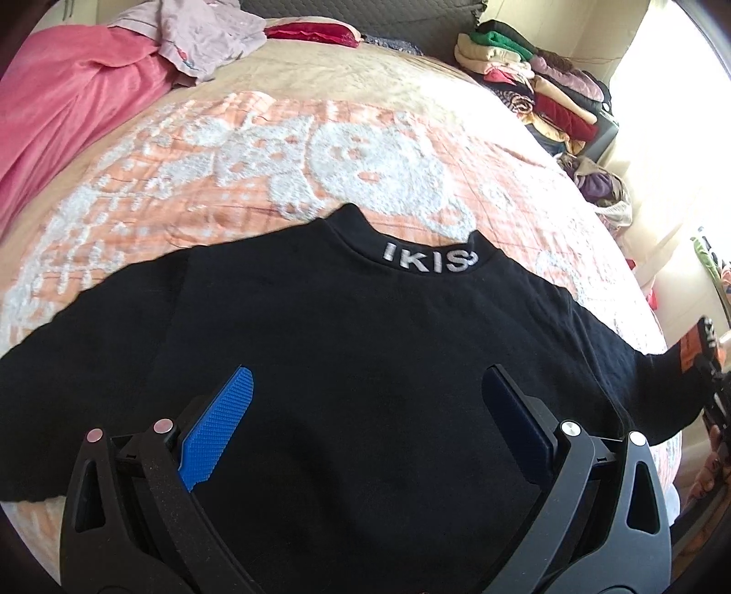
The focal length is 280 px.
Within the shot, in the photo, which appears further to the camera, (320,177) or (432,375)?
(320,177)

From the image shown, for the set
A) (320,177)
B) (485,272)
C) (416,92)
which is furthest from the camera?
(416,92)

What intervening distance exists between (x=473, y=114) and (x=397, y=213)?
57.6cm

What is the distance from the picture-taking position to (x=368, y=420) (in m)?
0.15

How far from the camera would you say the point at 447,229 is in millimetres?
274

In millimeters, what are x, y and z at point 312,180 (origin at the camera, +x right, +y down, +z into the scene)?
(-53, -113, 267)

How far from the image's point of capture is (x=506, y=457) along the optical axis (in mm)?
149

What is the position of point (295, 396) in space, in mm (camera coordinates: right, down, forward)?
(-38, 58, 146)

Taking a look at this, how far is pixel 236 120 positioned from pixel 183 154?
96 millimetres

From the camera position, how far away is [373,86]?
1.756 ft

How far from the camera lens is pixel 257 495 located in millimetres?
109

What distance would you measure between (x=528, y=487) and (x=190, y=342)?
245mm

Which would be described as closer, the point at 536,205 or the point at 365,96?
the point at 536,205

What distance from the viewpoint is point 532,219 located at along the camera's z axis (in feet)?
1.14

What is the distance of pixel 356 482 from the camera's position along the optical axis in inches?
4.98

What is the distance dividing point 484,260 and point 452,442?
16.0cm

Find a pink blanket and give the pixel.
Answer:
(68, 100)

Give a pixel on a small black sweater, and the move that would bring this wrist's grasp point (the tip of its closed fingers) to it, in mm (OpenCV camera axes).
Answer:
(365, 347), offset (1, 0, 41)

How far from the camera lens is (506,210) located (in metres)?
0.34
